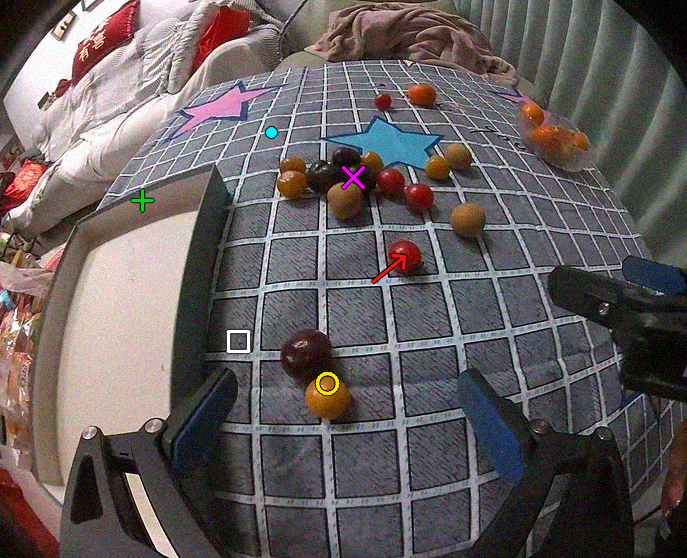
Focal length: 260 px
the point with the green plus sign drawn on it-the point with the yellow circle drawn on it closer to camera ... the point with the yellow circle drawn on it
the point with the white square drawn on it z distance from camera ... 147 mm
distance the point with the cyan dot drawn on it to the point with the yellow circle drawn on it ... 279 mm
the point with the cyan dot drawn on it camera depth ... 258 mm
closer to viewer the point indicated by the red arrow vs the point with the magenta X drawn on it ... the point indicated by the red arrow
